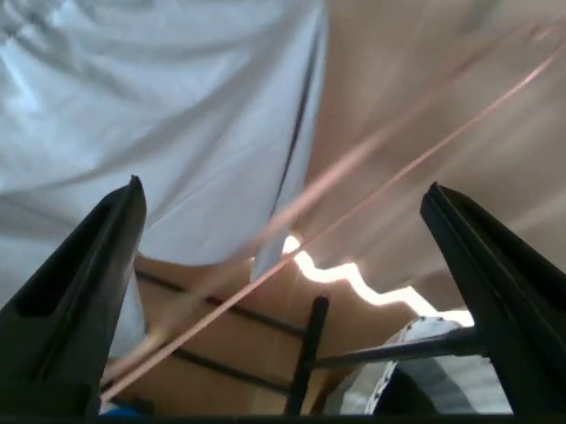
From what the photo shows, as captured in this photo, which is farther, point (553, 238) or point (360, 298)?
point (360, 298)

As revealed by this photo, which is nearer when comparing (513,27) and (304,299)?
(513,27)

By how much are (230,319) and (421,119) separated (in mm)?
680

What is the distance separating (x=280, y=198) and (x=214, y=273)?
0.549 meters

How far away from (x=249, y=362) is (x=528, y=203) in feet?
2.286

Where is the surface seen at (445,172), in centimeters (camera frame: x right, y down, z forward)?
(26.4, -6.5, 64.5)

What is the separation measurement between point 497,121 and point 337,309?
65.4 cm

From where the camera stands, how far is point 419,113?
538 mm

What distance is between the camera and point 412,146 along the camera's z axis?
1.998 feet

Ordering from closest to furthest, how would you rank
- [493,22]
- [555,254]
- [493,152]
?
[493,22] < [493,152] < [555,254]

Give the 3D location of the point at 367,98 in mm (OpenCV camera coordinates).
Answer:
(114, -156, 534)

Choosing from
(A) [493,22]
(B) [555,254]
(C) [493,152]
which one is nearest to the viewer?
(A) [493,22]

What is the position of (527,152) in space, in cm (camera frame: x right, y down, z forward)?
(34.5, -8.4, 56.1)

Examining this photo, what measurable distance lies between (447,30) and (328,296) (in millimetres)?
756

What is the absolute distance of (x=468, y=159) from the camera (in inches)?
23.74

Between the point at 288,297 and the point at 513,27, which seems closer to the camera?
the point at 513,27

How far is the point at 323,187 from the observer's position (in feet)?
2.580

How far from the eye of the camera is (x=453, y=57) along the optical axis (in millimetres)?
445

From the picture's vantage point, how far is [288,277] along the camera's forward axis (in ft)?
3.401

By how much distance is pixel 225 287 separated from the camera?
3.293 feet

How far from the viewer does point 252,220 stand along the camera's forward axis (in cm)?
55.4

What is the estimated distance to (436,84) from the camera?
0.486 metres

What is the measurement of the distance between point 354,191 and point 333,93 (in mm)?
271
